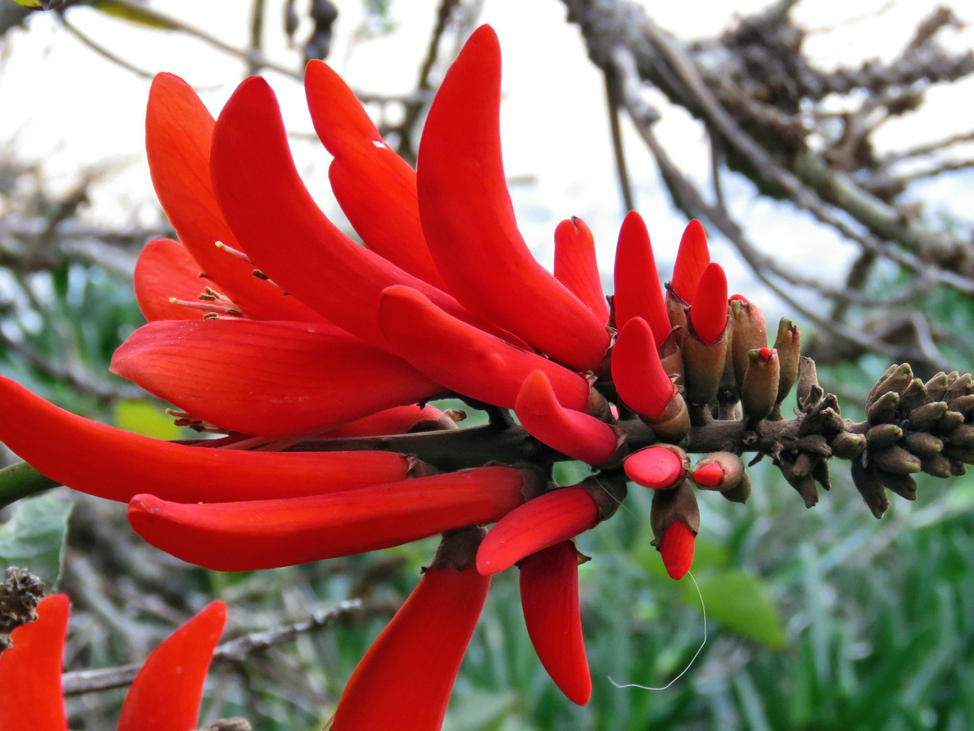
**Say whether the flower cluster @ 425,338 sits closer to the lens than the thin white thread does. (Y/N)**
Y

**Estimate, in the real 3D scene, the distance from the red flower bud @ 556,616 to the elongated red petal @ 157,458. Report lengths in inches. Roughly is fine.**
2

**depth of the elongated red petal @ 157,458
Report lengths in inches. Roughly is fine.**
5

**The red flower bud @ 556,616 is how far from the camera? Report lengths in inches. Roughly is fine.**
6

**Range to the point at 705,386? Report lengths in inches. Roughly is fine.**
6

